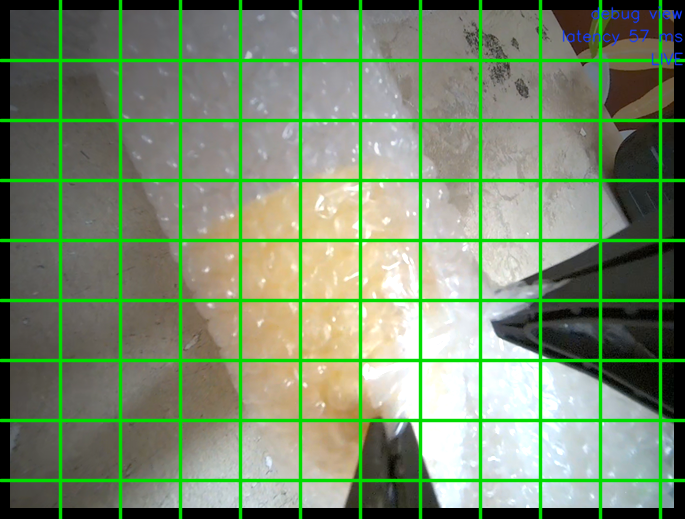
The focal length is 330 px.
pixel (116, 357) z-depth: 14.5 centimeters
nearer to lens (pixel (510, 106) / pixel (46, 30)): pixel (46, 30)
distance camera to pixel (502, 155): 25.7 centimeters
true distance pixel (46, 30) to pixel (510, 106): 30.2 centimeters
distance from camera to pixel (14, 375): 13.4 centimeters
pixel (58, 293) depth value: 14.3 centimeters
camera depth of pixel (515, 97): 28.2 centimeters
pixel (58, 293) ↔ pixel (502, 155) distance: 28.1 centimeters
